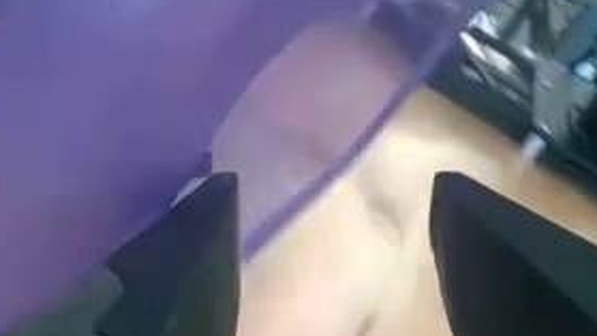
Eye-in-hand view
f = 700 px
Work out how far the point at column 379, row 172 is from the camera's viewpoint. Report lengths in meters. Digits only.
0.400
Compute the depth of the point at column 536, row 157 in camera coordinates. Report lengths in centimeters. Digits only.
52.1
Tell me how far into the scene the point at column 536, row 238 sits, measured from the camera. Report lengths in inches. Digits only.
3.2
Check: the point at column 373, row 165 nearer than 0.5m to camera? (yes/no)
yes
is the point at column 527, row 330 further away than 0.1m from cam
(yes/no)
no
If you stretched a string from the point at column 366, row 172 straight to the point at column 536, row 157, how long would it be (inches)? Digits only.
7.4
